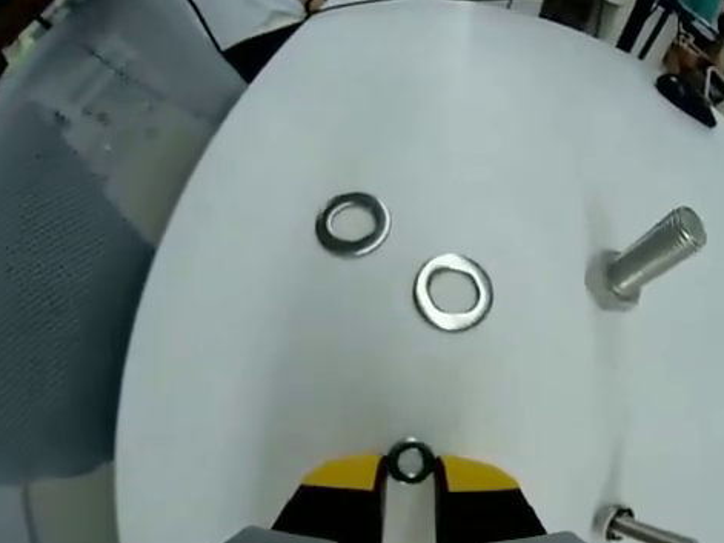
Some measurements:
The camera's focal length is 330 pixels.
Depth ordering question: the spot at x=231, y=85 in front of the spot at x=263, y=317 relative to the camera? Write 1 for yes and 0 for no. 0
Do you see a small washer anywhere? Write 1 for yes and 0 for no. 1
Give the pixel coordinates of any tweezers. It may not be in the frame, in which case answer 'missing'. missing
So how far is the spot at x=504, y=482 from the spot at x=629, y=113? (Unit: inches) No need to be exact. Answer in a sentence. Taking depth into account, the spot at x=504, y=482 and the spot at x=629, y=113 are 12 in apart.
